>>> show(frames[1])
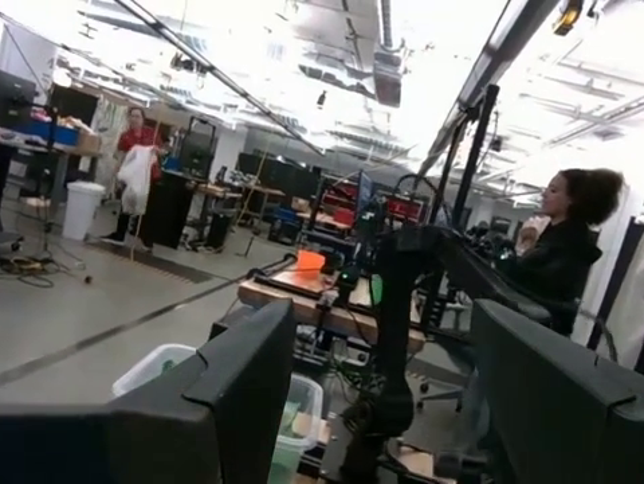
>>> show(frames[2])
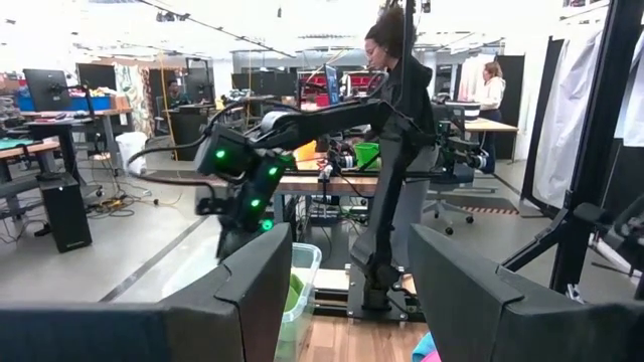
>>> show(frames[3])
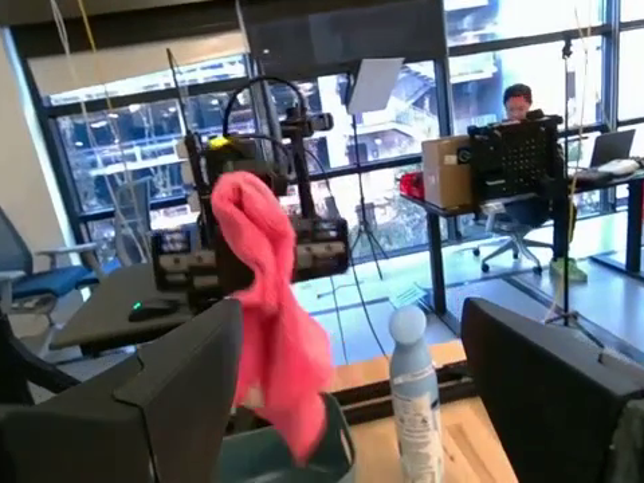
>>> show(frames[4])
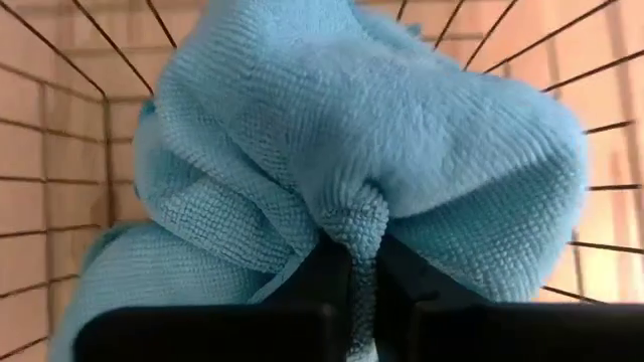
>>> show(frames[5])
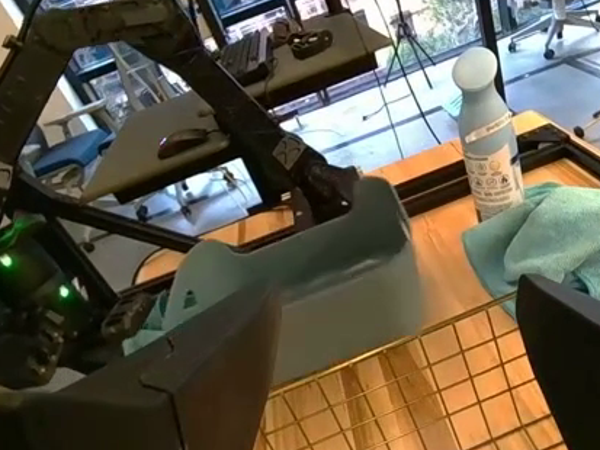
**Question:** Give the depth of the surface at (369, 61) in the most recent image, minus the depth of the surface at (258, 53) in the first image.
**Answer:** -4.73m

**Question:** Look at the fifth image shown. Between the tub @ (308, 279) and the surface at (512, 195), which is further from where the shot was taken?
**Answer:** the tub @ (308, 279)

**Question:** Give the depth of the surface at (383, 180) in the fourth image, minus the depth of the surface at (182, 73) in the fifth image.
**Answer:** -0.45m

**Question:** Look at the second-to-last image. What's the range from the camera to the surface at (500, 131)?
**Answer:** 0.09m

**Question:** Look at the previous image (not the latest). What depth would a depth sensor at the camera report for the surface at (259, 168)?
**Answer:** 0.11m

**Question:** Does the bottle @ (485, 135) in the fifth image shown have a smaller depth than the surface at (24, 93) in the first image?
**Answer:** yep

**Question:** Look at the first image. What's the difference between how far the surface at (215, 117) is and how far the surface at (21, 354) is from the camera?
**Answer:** 3.41m

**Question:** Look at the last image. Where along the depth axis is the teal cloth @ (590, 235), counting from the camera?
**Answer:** 0.43m

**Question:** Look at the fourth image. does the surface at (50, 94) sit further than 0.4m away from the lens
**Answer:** nope

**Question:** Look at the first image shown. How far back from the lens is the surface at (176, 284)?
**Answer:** 4.62m

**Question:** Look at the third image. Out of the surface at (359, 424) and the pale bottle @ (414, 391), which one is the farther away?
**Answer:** the surface at (359, 424)

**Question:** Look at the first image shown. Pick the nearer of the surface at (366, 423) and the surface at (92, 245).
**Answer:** the surface at (366, 423)

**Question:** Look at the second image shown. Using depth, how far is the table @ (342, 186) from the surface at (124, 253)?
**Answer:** 2.24m

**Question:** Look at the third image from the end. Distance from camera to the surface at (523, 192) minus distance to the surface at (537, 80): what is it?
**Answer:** -1.38m

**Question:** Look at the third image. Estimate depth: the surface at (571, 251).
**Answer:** 3.56m

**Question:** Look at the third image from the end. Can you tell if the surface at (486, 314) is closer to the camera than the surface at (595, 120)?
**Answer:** yep

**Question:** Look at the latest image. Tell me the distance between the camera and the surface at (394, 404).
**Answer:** 0.46m

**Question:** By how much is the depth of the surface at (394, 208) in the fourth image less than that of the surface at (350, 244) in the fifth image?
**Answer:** 0.52m

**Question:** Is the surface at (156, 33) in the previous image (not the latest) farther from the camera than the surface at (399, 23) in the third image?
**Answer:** nope

